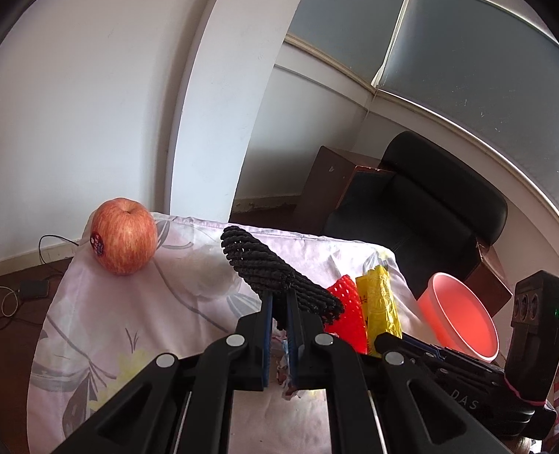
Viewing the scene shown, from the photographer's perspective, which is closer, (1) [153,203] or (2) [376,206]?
(1) [153,203]

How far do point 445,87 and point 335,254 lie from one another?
4.726ft

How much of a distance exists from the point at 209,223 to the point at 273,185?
3.598ft

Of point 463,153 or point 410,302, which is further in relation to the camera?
point 463,153

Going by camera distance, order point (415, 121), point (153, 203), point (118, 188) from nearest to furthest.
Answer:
point (118, 188)
point (153, 203)
point (415, 121)

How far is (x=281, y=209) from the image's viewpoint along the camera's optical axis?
4.799ft

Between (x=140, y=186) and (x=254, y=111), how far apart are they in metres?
0.50

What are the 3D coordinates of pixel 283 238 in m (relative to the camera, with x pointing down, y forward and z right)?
(0.017, 0.342, 0.007)

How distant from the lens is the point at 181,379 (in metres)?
0.06

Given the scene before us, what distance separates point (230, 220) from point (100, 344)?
1.07 meters

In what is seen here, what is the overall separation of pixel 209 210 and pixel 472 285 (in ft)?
3.27

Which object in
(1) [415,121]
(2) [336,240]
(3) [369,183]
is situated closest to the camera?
(2) [336,240]

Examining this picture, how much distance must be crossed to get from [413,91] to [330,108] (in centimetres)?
60.6

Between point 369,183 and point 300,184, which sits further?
point 300,184

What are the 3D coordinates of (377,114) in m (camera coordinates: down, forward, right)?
(-0.799, 1.355, 0.685)

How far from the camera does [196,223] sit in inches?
11.70

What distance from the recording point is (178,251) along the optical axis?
0.878 ft

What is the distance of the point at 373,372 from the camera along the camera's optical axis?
0.06 meters

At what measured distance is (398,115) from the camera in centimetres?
120.8

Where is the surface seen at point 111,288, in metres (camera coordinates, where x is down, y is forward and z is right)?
(0.063, 0.187, -0.180)

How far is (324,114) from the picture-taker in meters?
1.23

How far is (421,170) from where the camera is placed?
40.43 inches

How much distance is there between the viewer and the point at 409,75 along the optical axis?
1089 millimetres
